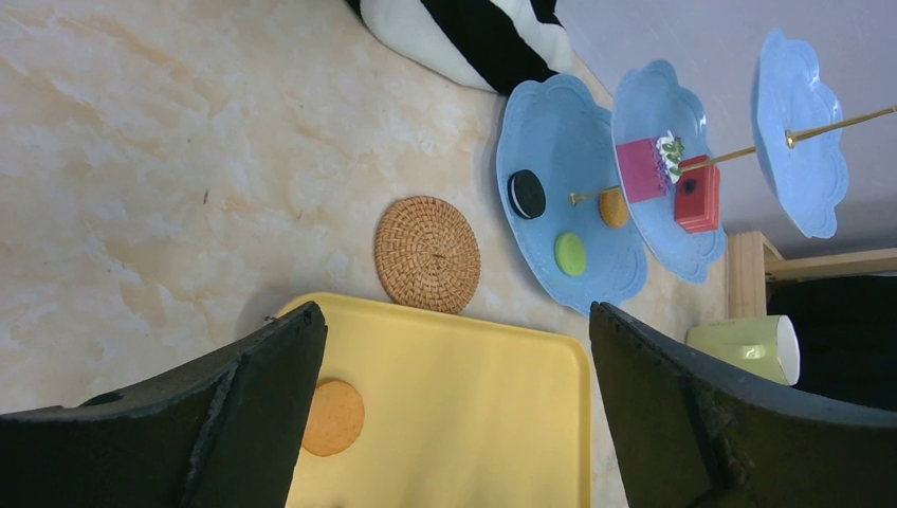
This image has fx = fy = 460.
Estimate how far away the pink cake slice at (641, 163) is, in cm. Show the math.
Physical span ≈ 4.7 cm
Opposite edges: (636, 140), (651, 198)
Span in the image = sqrt((651 - 636)^2 + (198 - 140)^2) = 60 px
Distance from the camera = focal length * physical span / span in the image = 460 * 4.7 / 60 = 36.0 cm
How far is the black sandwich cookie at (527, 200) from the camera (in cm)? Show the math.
Physical span ≈ 4.5 cm
Opposite edges: (518, 172), (534, 218)
Span in the image = sqrt((534 - 518)^2 + (218 - 172)^2) = 49 px
Distance from the camera = focal length * physical span / span in the image = 460 * 4.5 / 49 = 42.2 cm
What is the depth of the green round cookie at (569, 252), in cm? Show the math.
Physical span ≈ 4.5 cm
Opposite edges: (567, 233), (573, 277)
Span in the image = sqrt((573 - 567)^2 + (277 - 233)^2) = 44 px
Distance from the camera = focal length * physical span / span in the image = 460 * 4.5 / 44 = 47.0 cm
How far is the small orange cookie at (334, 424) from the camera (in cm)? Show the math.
Physical span ≈ 4.3 cm
Opposite edges: (327, 455), (345, 382)
Span in the image = sqrt((345 - 327)^2 + (455 - 382)^2) = 75 px
Distance from the camera = focal length * physical span / span in the image = 460 * 4.3 / 75 = 26.4 cm
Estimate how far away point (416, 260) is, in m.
0.34
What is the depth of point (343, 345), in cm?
29.2
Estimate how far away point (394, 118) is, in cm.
36.0
